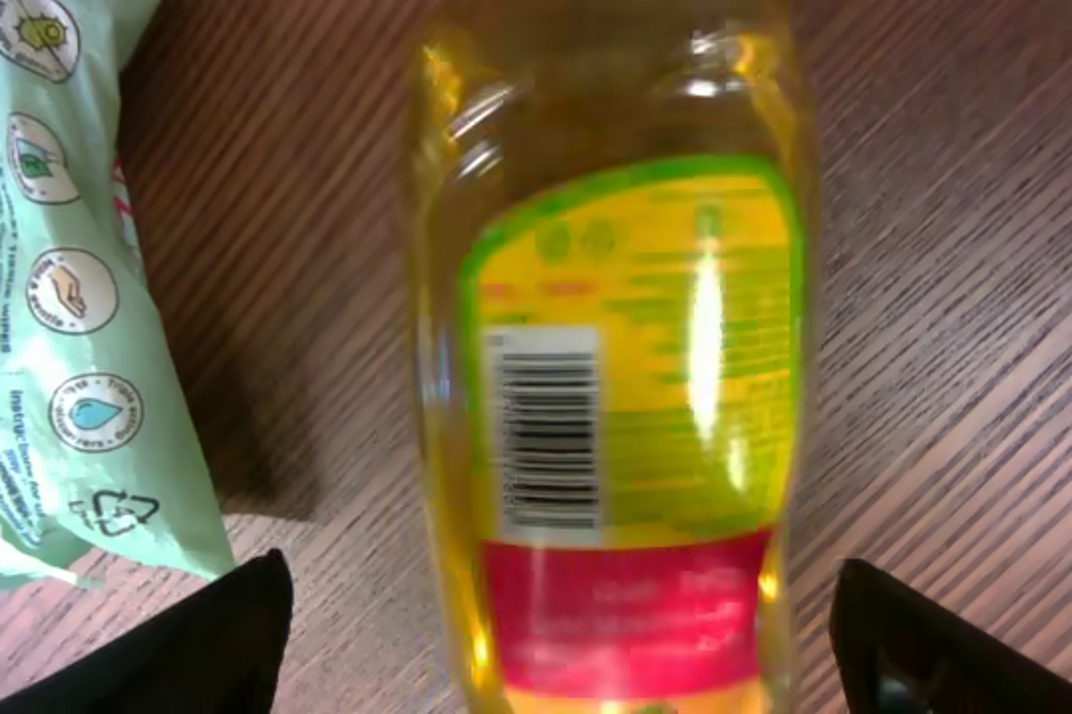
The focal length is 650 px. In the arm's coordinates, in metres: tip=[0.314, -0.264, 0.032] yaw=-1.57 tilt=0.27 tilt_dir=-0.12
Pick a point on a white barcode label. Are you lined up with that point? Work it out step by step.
White barcode label: at (541, 358)
Where the gripper would land: (559, 590)
Gap right in the image ≈ -0.002 m
Gap up in the image ≈ 0.036 m
Image right, in the arm's axes = (cos(yaw), sin(yaw)) = (cos(-1.57), sin(-1.57)) = (0.001, -1.000)
Image up, in the arm's axes = (-sin(yaw), cos(yaw)) = (1.000, 0.001)
Move = gap right · image right + gap up · image up = -0.002 · (0.001, -1.000) + 0.036 · (1.000, 0.001) = (0.036, 0.002) m
Goal = tip + move = (0.314, -0.264) + (0.036, 0.002) = (0.350, -0.262) m
Length of the move = √(0.036² + 0.002²) = 0.036 m
Lined up (within 0.02 m)? 0.036 ≥ 0.02, so no
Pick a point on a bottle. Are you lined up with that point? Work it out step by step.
Bottle: at (617, 174)
Where the gripper would land: (559, 590)
Gap right in the image ≈ 0.007 m
Gap up in the image ≈ 0.059 m
Image right, in the arm's axes = (cos(yaw), sin(yaw)) = (cos(-1.57), sin(-1.57)) = (0.001, -1.000)
Image up, in the arm's axes = (-sin(yaw), cos(yaw)) = (1.000, 0.001)
Move = gap right · image right + gap up · image up = 0.007 · (0.001, -1.000) + 0.059 · (1.000, 0.001) = (0.059, -0.007) m
Goal = tip + move = (0.314, -0.264) + (0.059, -0.007) = (0.373, -0.271) m
Length of the move = √(0.059² + (-0.007)²) = 0.059 m
Lined up (within 0.02 m)? 0.059 ≥ 0.02, so no
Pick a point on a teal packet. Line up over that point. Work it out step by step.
Teal packet: at (70, 472)
Where the gripper would land: (559, 590)
Gap right in the image ≈ -0.078 m
Gap up in the image ≈ 0.014 m
Image right, in the arm's axes = (cos(yaw), sin(yaw)) = (cos(-1.57), sin(-1.57)) = (0.001, -1.000)
Image up, in the arm's axes = (-sin(yaw), cos(yaw)) = (1.000, 0.001)
Move = gap right · image right + gap up · image up = -0.078 · (0.001, -1.000) + 0.014 · (1.000, 0.001) = (0.014, 0.078) m
Goal = tip + move = (0.314, -0.264) + (0.014, 0.078) = (0.328, -0.186) m
Length of the move = √(0.014² + 0.078²) = 0.079 m
Already lined up (within 0.02 m)? 0.079 ≥ 0.02, so no
